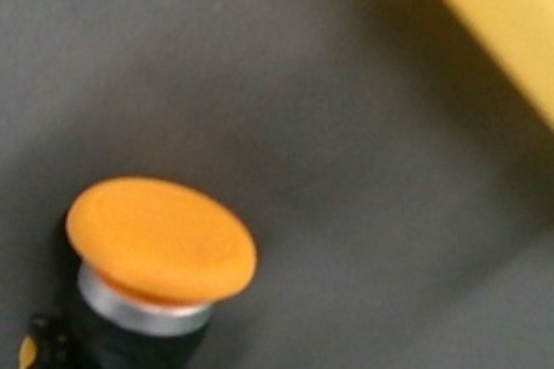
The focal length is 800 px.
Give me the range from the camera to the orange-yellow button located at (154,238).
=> 16.0cm
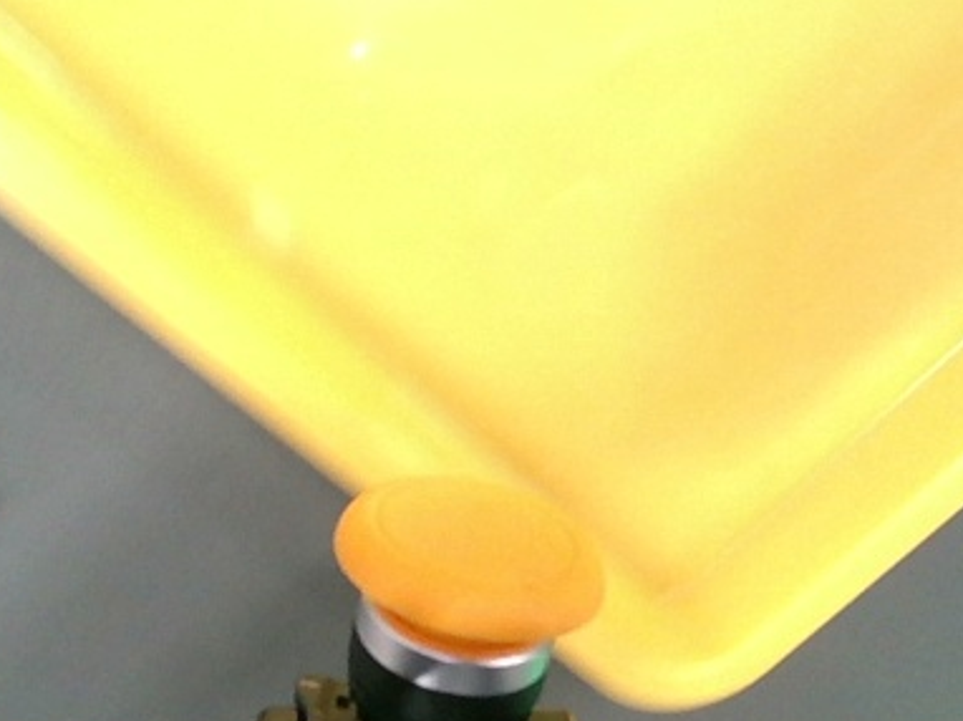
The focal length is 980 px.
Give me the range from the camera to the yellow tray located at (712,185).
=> 27.6cm
